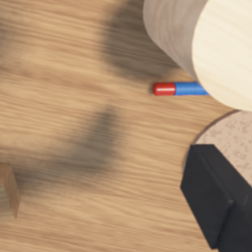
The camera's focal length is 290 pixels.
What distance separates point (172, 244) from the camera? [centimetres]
27.3 cm
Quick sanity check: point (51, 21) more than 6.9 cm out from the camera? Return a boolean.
True
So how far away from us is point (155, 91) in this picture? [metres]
0.189 m
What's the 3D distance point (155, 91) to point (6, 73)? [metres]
0.095 m
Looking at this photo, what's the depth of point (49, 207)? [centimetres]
23.4 cm
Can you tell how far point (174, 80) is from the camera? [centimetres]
19.6 cm
